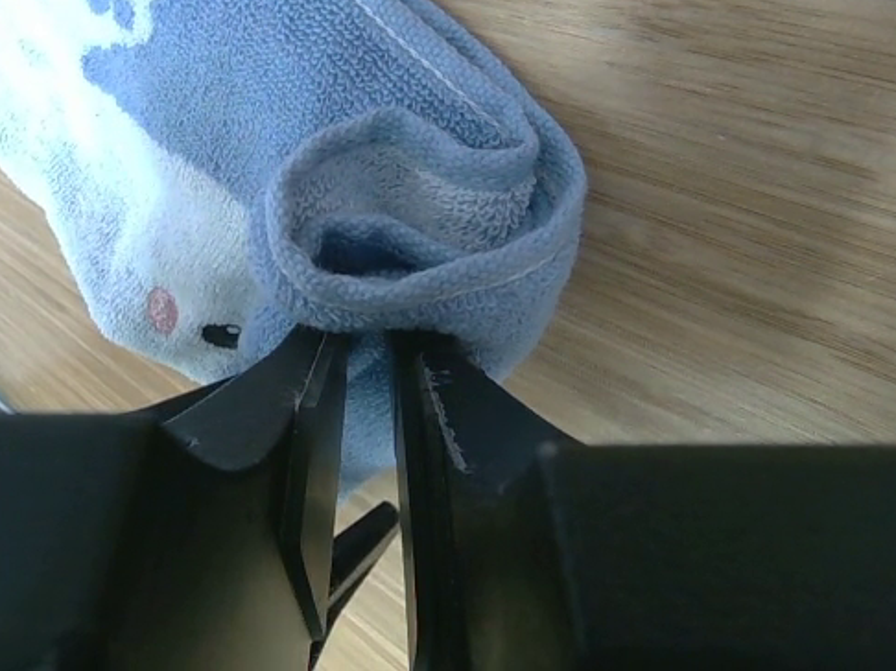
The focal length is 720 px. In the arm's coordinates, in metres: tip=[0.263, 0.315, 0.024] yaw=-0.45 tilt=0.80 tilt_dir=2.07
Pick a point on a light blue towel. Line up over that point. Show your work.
Light blue towel: at (341, 102)
Where the gripper would land: (410, 289)
Gap right in the image ≈ -0.005 m
Gap up in the image ≈ 0.044 m
Image right, in the arm's axes = (cos(yaw), sin(yaw)) = (cos(-0.45), sin(-0.45)) = (0.900, -0.435)
Image up, in the arm's axes = (-sin(yaw), cos(yaw)) = (0.435, 0.900)
Move = gap right * image right + gap up * image up = -0.005 * (0.900, -0.435) + 0.044 * (0.435, 0.900) = (0.015, 0.042) m
Target = tip + move = (0.263, 0.315) + (0.015, 0.042) = (0.278, 0.357) m
Length of the move = sqrt(0.015^2 + 0.042^2) = 0.045 m
Lined up before moving (within 0.02 m)? 0.045 >= 0.02, so no
